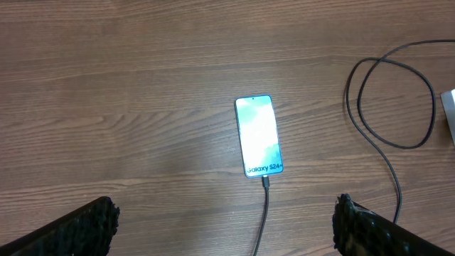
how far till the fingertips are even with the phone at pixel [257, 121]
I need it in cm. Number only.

34.9

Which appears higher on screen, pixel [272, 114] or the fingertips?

pixel [272, 114]

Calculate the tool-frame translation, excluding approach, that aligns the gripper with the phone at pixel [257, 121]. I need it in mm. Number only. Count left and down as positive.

[-57, 119]

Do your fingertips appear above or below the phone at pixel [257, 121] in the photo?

below

